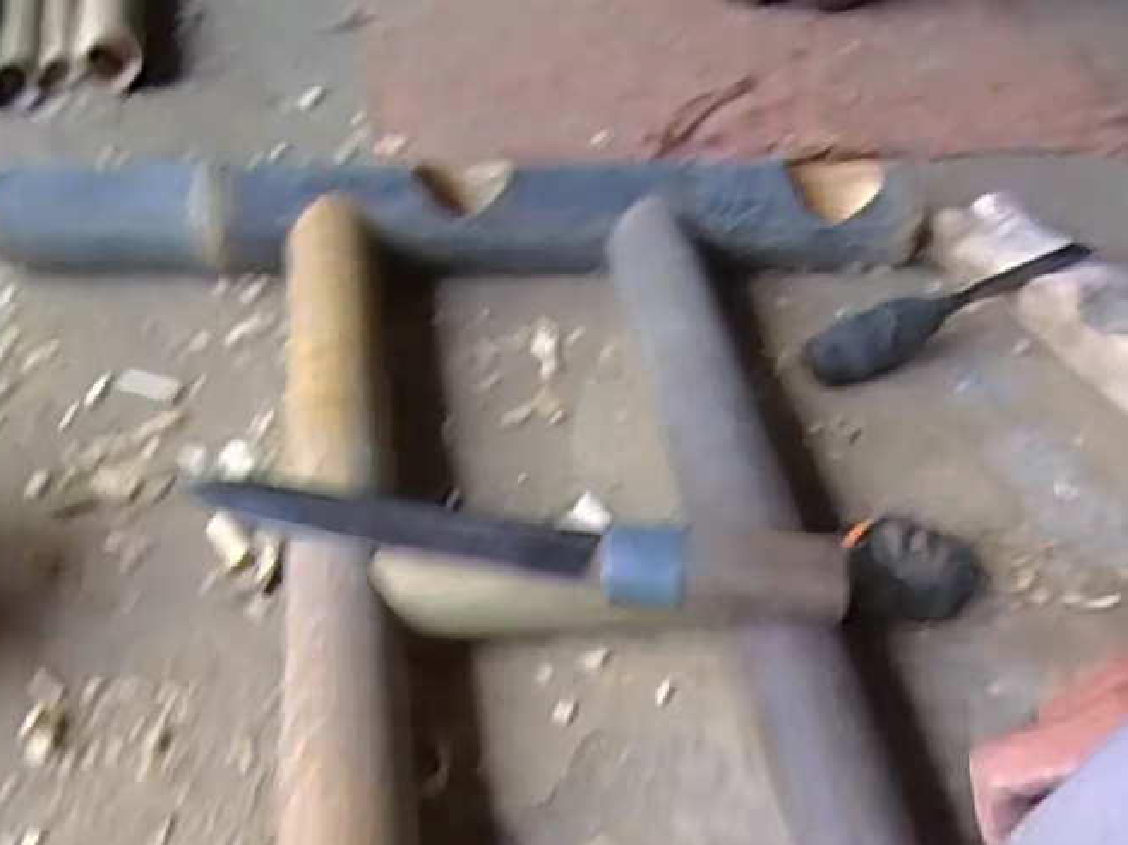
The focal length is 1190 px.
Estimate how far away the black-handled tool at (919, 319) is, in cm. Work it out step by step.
Edge pixels: (806, 364), (1092, 252)
Actual size across the line of sight ≈ 19.6 cm
Size in the image = √((1092 − 806)² + (364 − 252)²) = 307 px
Distance from the camera = focal length × actual size ÷ size in the image = 1190 × 19.6 ÷ 307 = 76.0 cm
